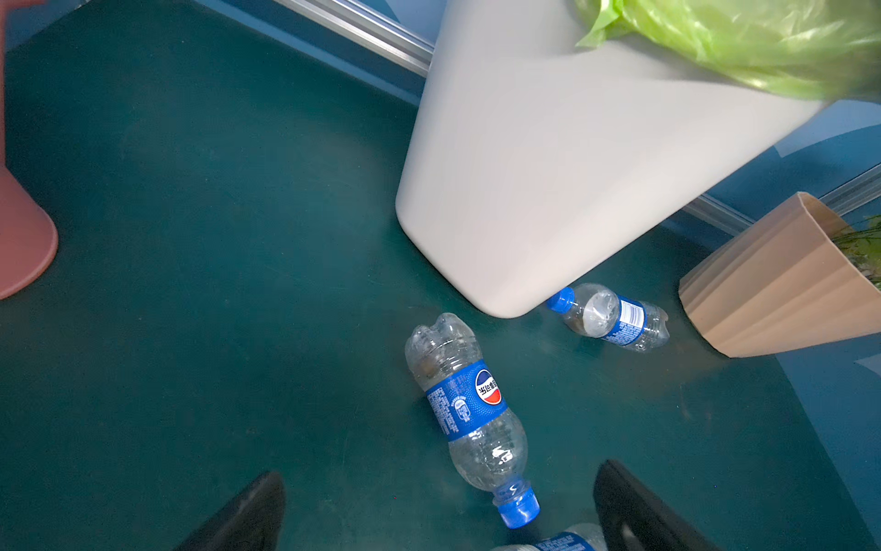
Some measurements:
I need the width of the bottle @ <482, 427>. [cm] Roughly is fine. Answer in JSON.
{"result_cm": 5}
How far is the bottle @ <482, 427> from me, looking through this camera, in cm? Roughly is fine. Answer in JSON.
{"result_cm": 23}
